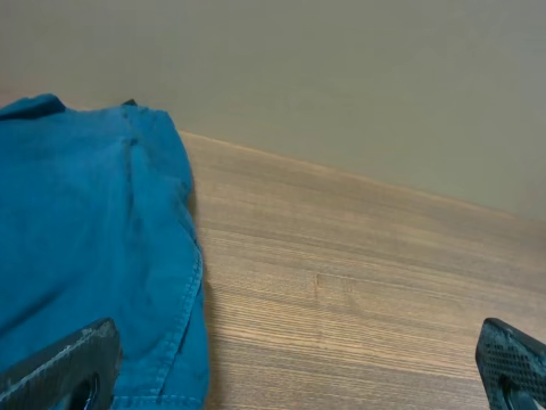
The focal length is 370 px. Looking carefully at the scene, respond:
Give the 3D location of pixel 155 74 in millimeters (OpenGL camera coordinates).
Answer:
(-174, 194, -563)

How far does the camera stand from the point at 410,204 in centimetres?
58.3

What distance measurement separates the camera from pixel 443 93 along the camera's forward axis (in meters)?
0.548

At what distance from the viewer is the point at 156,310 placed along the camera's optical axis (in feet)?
0.791

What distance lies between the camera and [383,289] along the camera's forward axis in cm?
38.7

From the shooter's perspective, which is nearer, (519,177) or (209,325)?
(209,325)

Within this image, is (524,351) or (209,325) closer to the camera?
(524,351)

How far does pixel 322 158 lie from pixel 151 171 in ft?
1.071

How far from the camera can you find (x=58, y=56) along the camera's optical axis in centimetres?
55.8

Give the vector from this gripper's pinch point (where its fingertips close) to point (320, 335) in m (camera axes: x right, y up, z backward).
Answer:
(0.034, -0.078, -0.220)

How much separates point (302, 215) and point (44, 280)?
0.294m

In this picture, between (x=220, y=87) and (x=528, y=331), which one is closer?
(x=528, y=331)

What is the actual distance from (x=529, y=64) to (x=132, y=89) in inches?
23.52

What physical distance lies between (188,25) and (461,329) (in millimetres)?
513

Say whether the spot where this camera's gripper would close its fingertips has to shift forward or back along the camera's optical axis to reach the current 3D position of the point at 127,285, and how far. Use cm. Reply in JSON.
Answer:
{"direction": "forward", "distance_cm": 15.5}

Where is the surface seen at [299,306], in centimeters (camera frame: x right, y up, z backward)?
(2.5, -9.3, -33.8)

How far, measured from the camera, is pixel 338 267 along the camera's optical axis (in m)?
0.401

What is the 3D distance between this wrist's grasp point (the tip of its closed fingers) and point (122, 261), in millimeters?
199

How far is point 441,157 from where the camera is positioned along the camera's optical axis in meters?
0.607

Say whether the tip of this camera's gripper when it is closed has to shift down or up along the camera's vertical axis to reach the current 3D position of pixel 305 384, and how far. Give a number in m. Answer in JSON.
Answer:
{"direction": "down", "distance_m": 0.100}

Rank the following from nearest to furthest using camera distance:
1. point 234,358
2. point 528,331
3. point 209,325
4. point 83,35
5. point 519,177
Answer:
1. point 234,358
2. point 209,325
3. point 528,331
4. point 83,35
5. point 519,177

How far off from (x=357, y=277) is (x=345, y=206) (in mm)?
150

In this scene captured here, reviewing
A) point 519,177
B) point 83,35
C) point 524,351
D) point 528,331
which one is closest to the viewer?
point 524,351

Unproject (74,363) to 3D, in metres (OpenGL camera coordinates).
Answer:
(-0.041, -0.033, -0.080)

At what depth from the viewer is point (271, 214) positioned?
45.8 centimetres

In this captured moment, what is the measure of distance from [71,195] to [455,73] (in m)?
0.524

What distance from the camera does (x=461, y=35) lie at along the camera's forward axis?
0.503 meters
